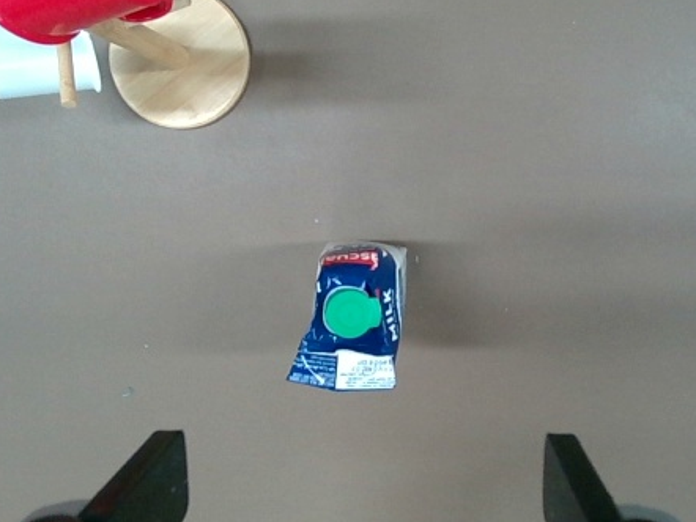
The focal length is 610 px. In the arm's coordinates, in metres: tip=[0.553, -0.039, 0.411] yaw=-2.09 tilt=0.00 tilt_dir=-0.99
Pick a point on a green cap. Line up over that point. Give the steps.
Green cap: pixel (351, 312)
Where the gripper would land: (388, 296)
Offset right in the picture ≈ -0.022 m
Offset up in the picture ≈ -0.002 m
Picture right, in the arm's axes = (cos(yaw), sin(yaw)) = (cos(-2.09), sin(-2.09)) = (-0.496, -0.868)
Picture up, in the arm's axes = (-sin(yaw), cos(yaw)) = (0.868, -0.496)
Move = offset right × picture right + offset up × picture up = -0.022 × (-0.496, -0.868) + (-0.002) × (0.868, -0.496) = (0.009, 0.020) m
Goal = tip + move = (0.553, -0.039) + (0.009, 0.020) = (0.562, -0.019) m
Distance to move = √(0.009² + 0.020²) = 0.022 m
Already lined up (within 0.02 m)? 0.022 ≥ 0.02, so no
